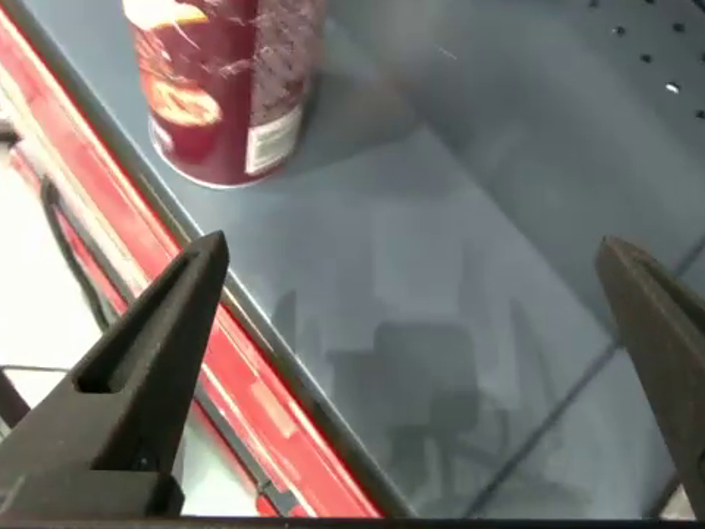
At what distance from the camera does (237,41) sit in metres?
0.156

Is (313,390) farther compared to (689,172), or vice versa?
(689,172)

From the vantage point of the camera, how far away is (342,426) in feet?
0.652

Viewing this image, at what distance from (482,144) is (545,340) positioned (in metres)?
0.113

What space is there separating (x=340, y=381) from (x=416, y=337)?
40 mm

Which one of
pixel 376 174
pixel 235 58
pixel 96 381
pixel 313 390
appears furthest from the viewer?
pixel 376 174

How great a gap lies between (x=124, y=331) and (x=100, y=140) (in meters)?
0.171

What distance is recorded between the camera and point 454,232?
239 millimetres

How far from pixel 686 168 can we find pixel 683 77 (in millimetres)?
60

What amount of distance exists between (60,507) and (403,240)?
0.189 metres

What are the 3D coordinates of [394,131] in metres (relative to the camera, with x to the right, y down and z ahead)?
(0.023, -0.072, 0.257)

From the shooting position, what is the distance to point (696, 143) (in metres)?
0.301

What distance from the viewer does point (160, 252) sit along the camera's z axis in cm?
22.1

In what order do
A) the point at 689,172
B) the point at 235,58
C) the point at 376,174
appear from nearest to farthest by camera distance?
the point at 235,58, the point at 376,174, the point at 689,172

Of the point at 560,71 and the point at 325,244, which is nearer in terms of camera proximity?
the point at 325,244

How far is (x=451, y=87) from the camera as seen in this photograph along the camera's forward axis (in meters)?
0.281

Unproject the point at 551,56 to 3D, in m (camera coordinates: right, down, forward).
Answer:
(0.134, -0.140, 0.312)

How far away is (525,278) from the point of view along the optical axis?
0.780 feet

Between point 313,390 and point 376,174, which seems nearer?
point 313,390

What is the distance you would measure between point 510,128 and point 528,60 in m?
0.066

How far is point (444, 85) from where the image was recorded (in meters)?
0.280

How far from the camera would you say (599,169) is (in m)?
0.276

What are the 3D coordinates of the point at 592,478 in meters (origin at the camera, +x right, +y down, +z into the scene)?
(0.109, 0.097, 0.208)
